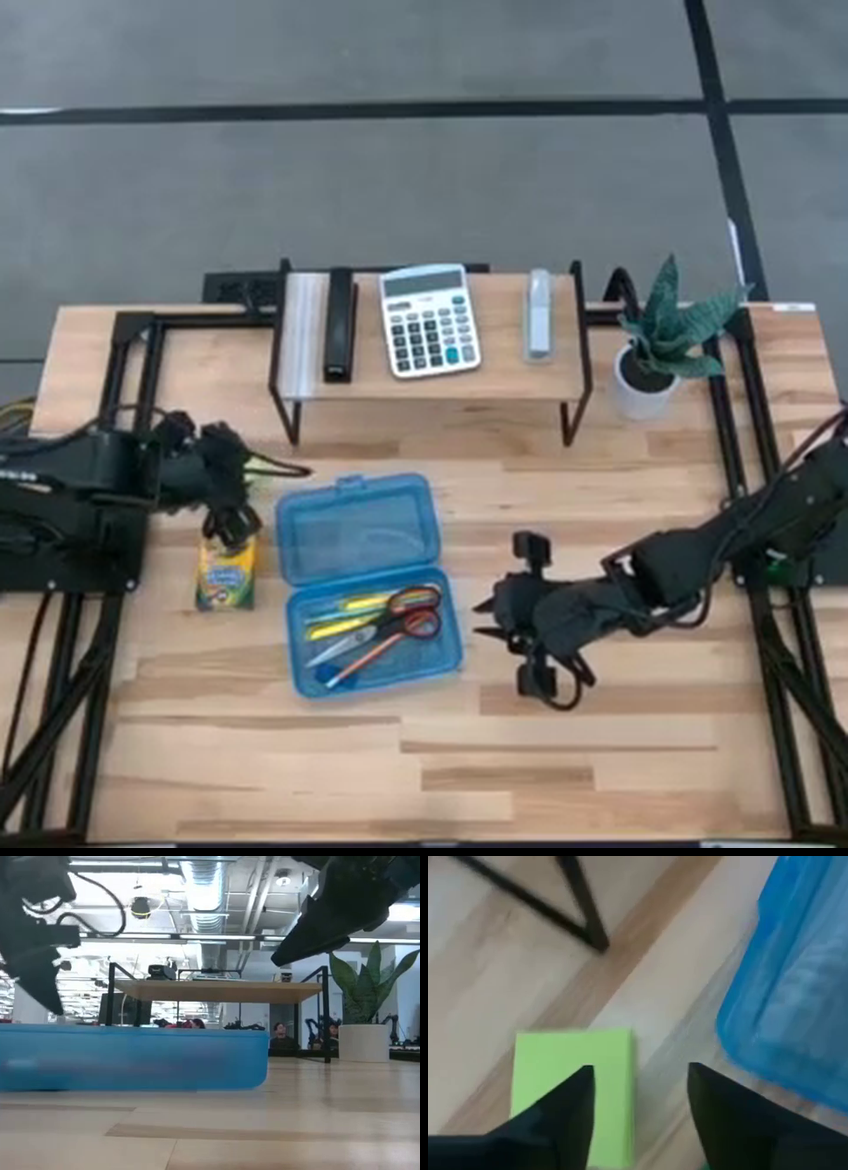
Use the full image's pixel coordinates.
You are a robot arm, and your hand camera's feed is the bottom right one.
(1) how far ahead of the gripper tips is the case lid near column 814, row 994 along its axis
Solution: about 7.9 centimeters
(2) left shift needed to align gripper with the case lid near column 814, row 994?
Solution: nope
